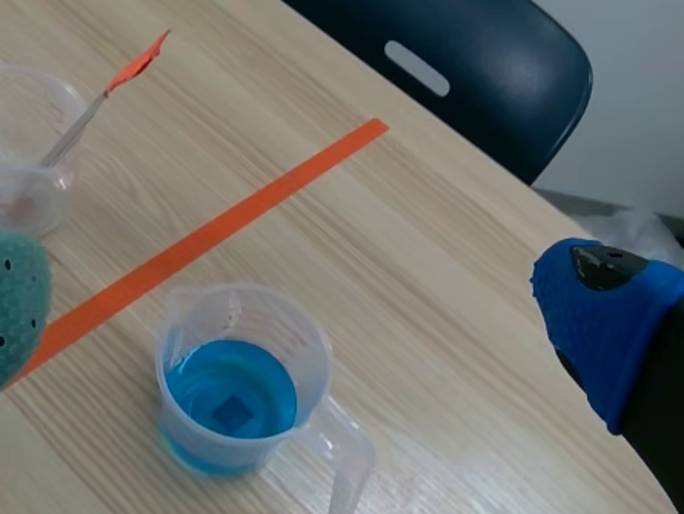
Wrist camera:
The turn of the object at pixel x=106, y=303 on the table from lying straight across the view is 51 degrees.
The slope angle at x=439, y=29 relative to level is 69 degrees.
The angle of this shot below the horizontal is 50 degrees.
